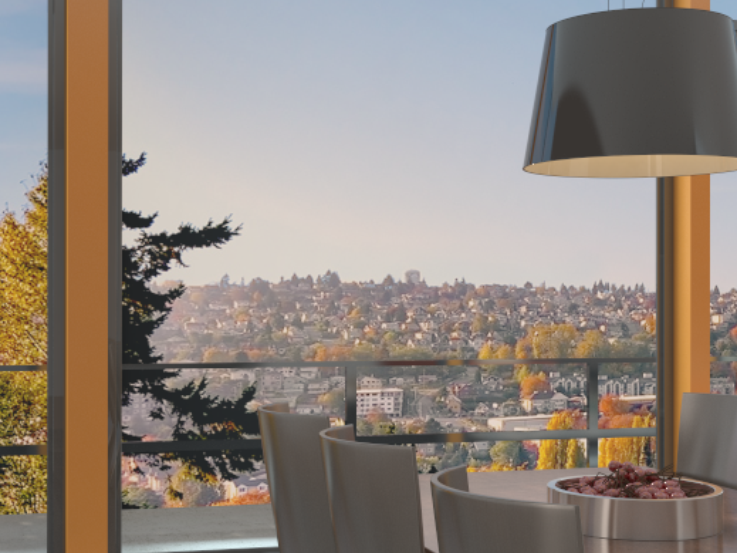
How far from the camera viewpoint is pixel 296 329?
6047 mm

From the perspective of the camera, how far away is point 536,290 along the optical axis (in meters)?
6.41

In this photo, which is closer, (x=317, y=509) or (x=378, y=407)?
(x=317, y=509)

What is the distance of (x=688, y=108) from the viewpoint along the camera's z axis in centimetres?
290

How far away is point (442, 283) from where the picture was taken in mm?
6266

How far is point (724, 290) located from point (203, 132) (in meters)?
2.87

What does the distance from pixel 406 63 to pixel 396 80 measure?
0.33 ft

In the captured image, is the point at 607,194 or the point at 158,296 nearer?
the point at 158,296

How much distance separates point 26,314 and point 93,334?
0.36 m

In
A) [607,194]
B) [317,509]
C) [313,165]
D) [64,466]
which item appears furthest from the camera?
[607,194]

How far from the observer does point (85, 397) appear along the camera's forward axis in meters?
5.56

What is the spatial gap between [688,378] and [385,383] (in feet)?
5.14

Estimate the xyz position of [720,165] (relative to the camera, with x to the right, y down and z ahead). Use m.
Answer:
(0.91, -0.29, 3.29)

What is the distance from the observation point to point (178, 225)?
5.89 m

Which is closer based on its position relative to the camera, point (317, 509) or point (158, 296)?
point (317, 509)

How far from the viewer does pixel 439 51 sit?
247 inches

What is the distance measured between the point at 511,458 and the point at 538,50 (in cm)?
206

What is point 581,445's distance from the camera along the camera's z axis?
255 inches

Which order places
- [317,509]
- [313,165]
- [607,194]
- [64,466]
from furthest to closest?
[607,194]
[313,165]
[64,466]
[317,509]

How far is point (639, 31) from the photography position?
9.62 ft

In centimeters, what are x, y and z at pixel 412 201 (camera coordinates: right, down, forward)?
(22, -37, 623)

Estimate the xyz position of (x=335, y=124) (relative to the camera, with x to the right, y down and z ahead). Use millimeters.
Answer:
(-160, -737, 6118)

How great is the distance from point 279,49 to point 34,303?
167 cm
